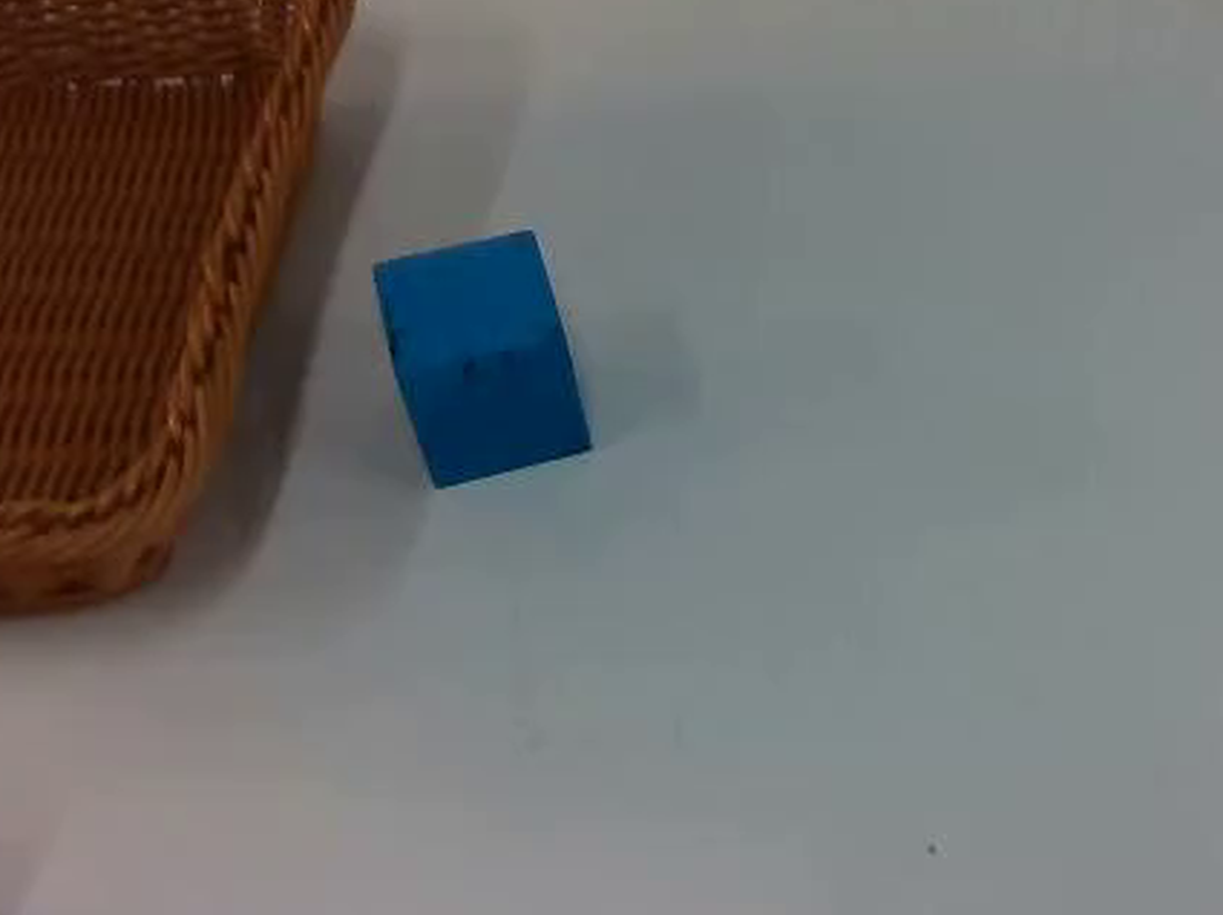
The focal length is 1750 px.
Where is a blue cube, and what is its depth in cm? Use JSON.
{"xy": [479, 346], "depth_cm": 49.9}
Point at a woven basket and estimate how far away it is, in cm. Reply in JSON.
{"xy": [145, 58], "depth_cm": 63.7}
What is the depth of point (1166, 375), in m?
0.550
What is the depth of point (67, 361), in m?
0.550
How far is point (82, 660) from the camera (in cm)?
49.4
